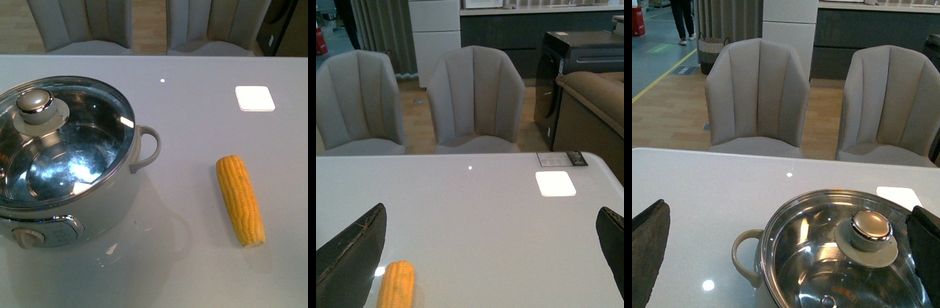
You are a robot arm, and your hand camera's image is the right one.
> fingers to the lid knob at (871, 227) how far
24.5 centimetres
